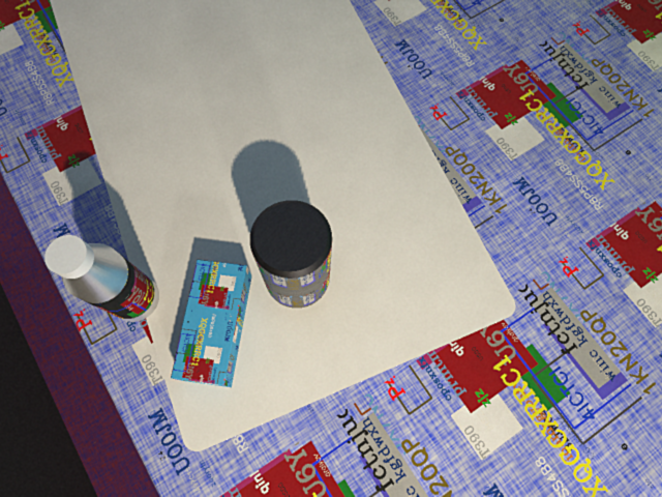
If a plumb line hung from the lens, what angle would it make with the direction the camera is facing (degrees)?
19
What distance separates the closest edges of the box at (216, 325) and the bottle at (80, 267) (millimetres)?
40
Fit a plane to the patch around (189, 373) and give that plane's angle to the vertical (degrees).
90
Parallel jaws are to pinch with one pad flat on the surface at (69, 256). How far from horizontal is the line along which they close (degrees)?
90
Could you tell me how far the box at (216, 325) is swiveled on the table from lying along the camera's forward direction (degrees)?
4
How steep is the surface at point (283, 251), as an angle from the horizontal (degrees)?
0
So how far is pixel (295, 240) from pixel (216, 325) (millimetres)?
123
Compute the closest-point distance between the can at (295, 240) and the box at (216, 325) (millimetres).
13
